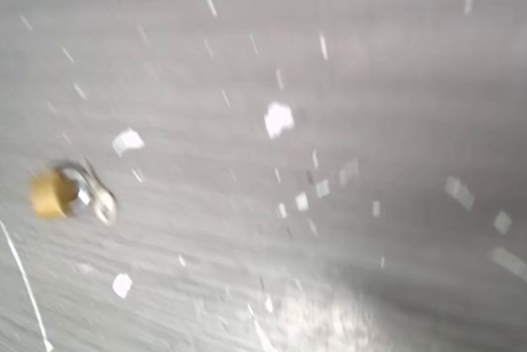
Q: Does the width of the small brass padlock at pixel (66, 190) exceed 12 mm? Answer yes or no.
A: Yes.
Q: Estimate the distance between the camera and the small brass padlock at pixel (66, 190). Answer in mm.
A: About 198 mm from the camera.
